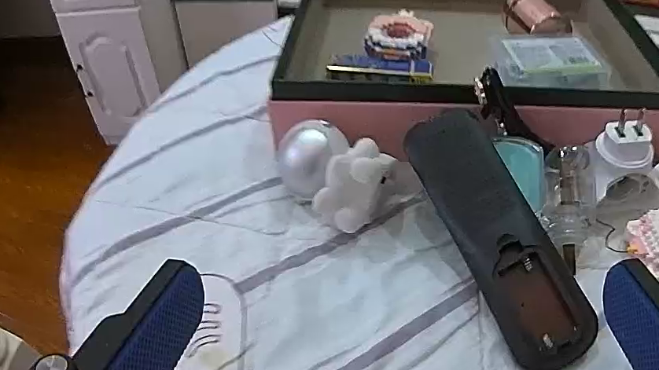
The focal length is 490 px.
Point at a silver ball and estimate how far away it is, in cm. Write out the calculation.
Pixel: (311, 158)
Opposite edges: (286, 187), (329, 123)
Size in pixels = √((329 - 286)² + (187 - 123)²) = 77 px
Actual size ≈ 4.5 cm
Depth = focal length × actual size / size in pixels = 490 × 4.5 / 77 = 28.6 cm
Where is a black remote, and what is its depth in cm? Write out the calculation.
Pixel: (498, 234)
Opposite edges: (464, 260), (539, 221)
Size in pixels = √((539 - 464)² + (260 - 221)²) = 85 px
Actual size ≈ 4.3 cm
Depth = focal length × actual size / size in pixels = 490 × 4.3 / 85 = 24.8 cm
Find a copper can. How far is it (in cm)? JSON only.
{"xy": [531, 9], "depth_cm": 39.7}
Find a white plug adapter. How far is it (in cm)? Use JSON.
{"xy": [623, 150], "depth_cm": 26.5}
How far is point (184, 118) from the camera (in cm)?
33.7
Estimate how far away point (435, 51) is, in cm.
41.7
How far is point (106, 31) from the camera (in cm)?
107.1
